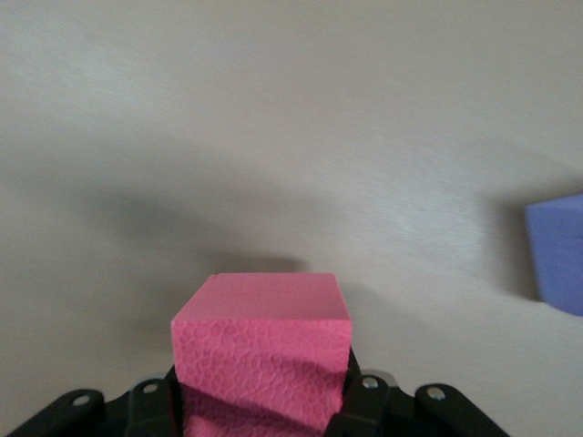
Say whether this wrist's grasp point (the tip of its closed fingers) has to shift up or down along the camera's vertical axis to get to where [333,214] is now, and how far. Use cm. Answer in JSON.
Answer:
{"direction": "up", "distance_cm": 6.3}

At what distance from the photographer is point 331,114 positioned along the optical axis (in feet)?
0.65

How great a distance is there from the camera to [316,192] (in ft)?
0.66

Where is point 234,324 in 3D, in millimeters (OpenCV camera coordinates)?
(-20, 35, 118)

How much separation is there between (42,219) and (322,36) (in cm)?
19.2

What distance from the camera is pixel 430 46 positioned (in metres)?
0.20

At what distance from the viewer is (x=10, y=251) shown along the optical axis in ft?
0.67

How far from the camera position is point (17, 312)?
20.7 centimetres

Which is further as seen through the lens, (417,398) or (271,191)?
(271,191)

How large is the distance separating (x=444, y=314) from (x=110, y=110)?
0.739ft

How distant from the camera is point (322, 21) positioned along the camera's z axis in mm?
195

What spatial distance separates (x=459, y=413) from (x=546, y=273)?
0.451 feet

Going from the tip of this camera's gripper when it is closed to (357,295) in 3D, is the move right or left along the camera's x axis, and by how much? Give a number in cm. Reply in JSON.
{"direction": "right", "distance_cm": 4.8}

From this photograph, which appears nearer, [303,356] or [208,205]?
[303,356]

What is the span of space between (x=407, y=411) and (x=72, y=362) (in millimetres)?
197

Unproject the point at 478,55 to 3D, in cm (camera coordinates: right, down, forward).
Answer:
(10.3, -9.2, 19.5)

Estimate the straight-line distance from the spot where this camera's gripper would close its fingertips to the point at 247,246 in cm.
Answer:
6.1

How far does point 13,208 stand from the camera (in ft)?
0.67

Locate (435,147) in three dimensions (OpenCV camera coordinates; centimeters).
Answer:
(8.0, -4.1, 19.9)

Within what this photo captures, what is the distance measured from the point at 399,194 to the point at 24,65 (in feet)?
0.74

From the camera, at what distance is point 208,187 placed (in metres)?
0.20

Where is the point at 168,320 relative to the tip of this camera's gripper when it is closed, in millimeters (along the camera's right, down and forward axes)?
(-63, -1, 42)

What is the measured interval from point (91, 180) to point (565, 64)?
276 millimetres

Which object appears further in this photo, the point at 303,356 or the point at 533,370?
the point at 533,370

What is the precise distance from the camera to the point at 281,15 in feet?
0.64
